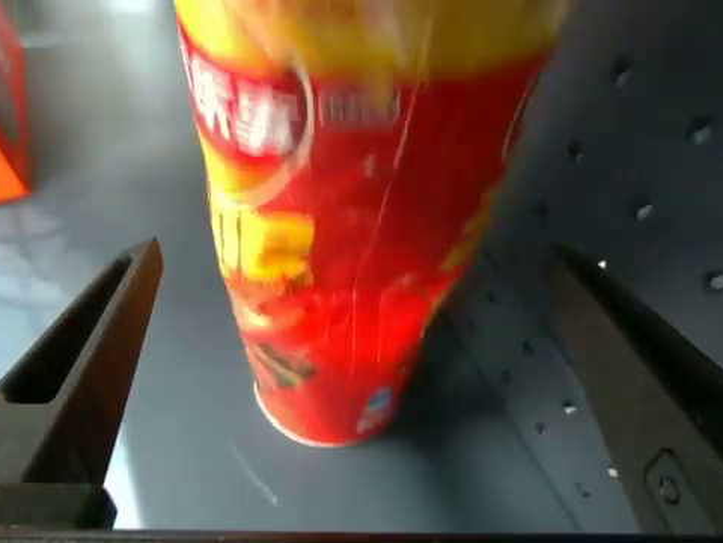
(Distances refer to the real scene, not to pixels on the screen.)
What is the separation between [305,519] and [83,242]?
18.4 cm

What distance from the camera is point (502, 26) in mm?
72

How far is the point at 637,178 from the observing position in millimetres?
127

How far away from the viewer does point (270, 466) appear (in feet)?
0.687

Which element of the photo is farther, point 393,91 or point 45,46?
point 45,46

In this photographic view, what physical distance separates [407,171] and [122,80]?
33.5 cm

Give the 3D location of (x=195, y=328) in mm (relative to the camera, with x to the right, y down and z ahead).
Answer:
(-83, 28, 240)

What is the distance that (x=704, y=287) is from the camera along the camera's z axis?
0.391 ft

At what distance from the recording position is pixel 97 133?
0.310 meters

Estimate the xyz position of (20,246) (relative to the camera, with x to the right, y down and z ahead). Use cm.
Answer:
(-18.5, -1.3, 25.3)

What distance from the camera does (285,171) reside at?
0.090m

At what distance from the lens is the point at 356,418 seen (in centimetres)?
18.8

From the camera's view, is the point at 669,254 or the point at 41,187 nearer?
the point at 669,254

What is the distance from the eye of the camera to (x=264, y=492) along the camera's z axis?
0.203 metres

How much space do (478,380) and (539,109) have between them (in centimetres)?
12.9

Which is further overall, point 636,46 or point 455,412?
point 455,412

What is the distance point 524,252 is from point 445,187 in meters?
0.091

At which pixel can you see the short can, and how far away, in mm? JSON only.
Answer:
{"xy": [351, 227], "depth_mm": 101}
